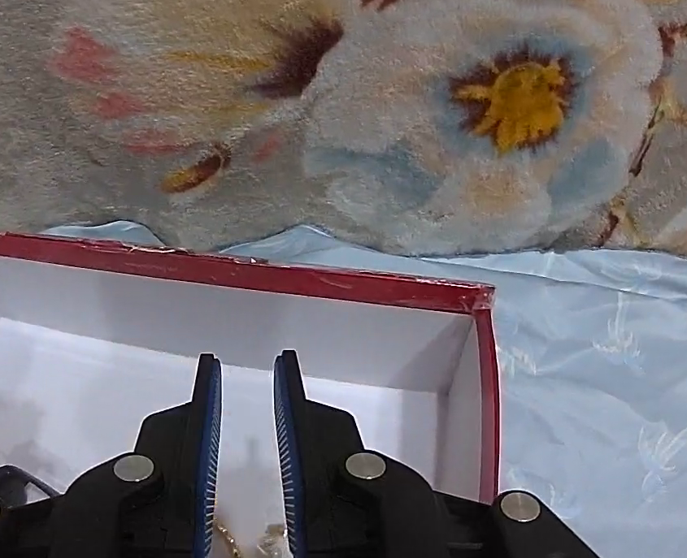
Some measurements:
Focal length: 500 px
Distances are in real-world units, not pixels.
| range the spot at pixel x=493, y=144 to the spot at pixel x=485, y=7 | 8.3cm |
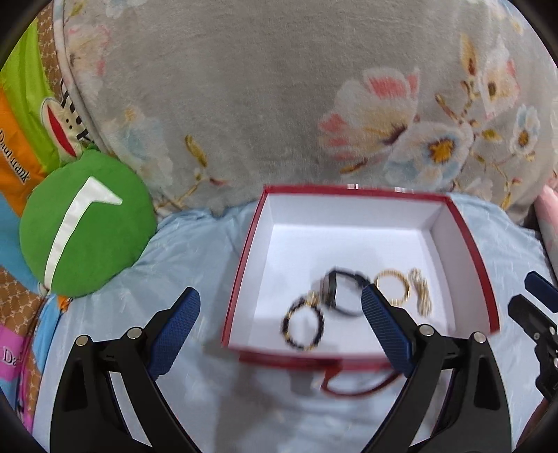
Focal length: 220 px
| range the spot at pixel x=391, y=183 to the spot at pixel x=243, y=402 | 47.0cm |
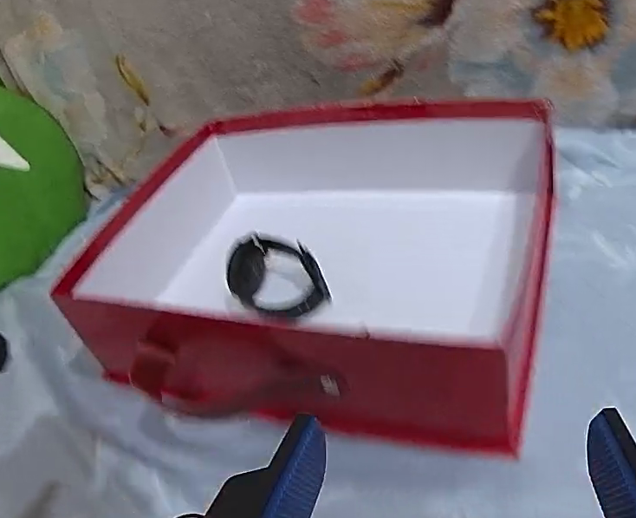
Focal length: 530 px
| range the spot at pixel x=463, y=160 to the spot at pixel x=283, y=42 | 22.1cm |
